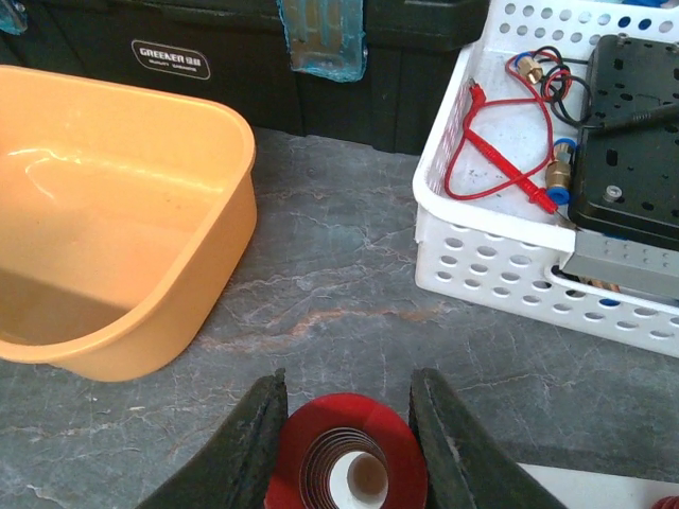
[request] Pick the farther one: the large spring at pixel (348, 472) or the spot at pixel (197, 204).
[reply] That would be the spot at pixel (197, 204).
[request] Does the camera see the spot at pixel (501, 156) from a shorter distance than the spot at pixel (614, 442)? Yes or no?
[reply] no
[request] Estimate the distance from the camera to the spot at pixel (153, 46).
[reply] Approximately 27.4 centimetres.
[request] What is the distance between the large spring at pixel (348, 472) and the spot at pixel (197, 204), measured point to point?
[reply] Close to 22.0 centimetres.
[request] Range to the spot at pixel (72, 42)?
[reply] The camera is 29.4 centimetres from the spot at pixel (72, 42).
[request] depth from camera for the spot at pixel (75, 157)
[reply] Close to 29.4 centimetres.
[request] Where along the depth axis is the spot at pixel (68, 238), counting from the camera?
[reply] The camera is 26.1 centimetres from the spot at pixel (68, 238).
[request] Estimate the true distance between the spot at pixel (501, 156) and the spot at pixel (75, 157).
[reply] Estimated: 30.0 centimetres.
